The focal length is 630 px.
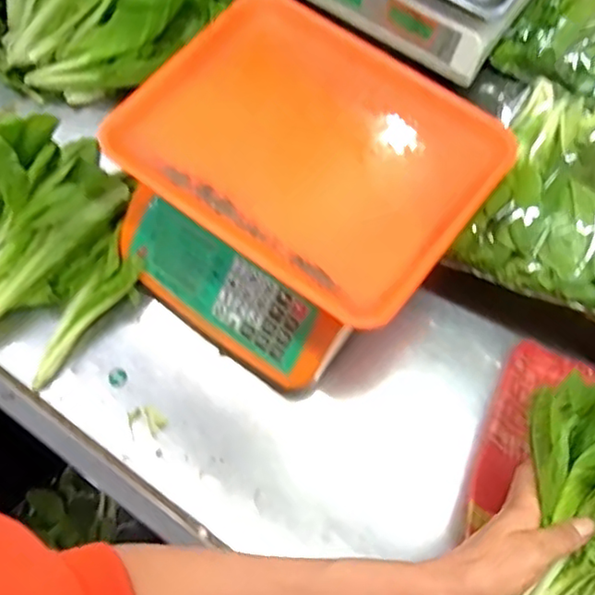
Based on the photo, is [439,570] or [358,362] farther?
[358,362]

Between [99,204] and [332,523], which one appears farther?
[99,204]

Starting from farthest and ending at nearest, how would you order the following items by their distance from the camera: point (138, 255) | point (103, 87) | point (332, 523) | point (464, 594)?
point (103, 87) → point (138, 255) → point (332, 523) → point (464, 594)

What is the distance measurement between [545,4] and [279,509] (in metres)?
0.592

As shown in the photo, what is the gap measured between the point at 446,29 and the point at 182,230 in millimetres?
338

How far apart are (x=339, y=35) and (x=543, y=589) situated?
0.482 m

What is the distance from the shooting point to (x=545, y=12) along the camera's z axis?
0.678m

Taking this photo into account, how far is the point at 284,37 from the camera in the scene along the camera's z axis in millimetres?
579

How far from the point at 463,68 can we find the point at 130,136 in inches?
13.78

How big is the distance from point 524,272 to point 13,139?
0.481 metres

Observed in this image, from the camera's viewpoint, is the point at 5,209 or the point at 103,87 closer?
the point at 5,209

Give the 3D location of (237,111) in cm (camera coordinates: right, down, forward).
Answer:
(-5.2, -16.1, 56.0)

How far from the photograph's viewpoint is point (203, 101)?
55.9 centimetres

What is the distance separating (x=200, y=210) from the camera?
1.728 ft

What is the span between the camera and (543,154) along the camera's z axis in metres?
0.557

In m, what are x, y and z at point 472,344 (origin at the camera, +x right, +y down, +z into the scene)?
(0.168, 0.045, 0.594)

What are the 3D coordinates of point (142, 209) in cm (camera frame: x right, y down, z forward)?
(-14.1, -7.9, 58.4)

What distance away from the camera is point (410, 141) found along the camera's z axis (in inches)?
22.05

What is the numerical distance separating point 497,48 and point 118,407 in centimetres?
55.0

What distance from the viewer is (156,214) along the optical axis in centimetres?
57.9

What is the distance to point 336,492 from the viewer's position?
0.543 meters

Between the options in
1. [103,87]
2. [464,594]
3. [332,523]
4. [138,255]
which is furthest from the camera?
[103,87]

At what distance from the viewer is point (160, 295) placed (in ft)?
1.950
